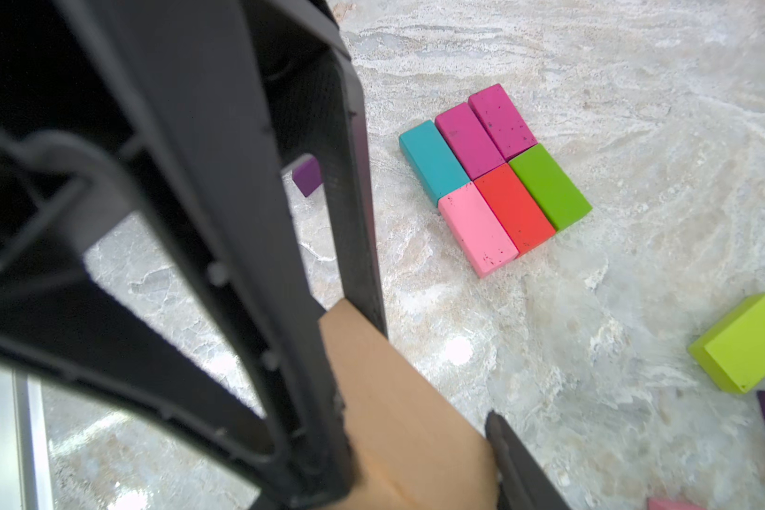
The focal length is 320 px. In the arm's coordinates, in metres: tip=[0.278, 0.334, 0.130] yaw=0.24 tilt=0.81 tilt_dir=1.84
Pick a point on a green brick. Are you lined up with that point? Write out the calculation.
Green brick: pixel (756, 336)
Going straight down, the gripper lands at: (414, 429)
Offset right in the image ~ 0.207 m
Offset up in the image ~ 0.037 m
Image right, in the arm's axes = (cos(yaw), sin(yaw)) = (cos(0.24), sin(0.24)) = (0.971, 0.238)
Image up, in the arm's axes = (-sin(yaw), cos(yaw)) = (-0.238, 0.971)
Move = offset right * image right + offset up * image up = 0.207 * (0.971, 0.238) + 0.037 * (-0.238, 0.971) = (0.192, 0.085) m
Goal = tip + move = (0.278, 0.334) + (0.192, 0.085) = (0.470, 0.419) m
Distance to move = sqrt(0.192**2 + 0.085**2) = 0.210 m
Lined up (within 0.02 m)? 0.210 >= 0.02, so no
